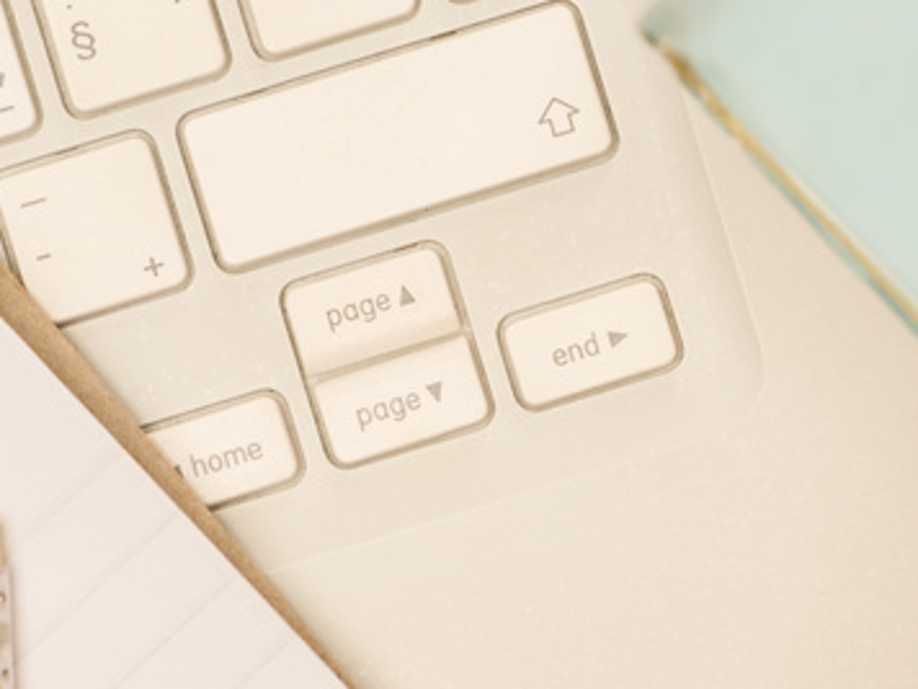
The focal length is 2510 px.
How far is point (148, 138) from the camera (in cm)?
23.9
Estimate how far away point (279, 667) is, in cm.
23.7
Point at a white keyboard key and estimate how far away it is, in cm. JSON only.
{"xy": [398, 138], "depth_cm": 23.8}
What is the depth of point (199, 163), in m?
0.239
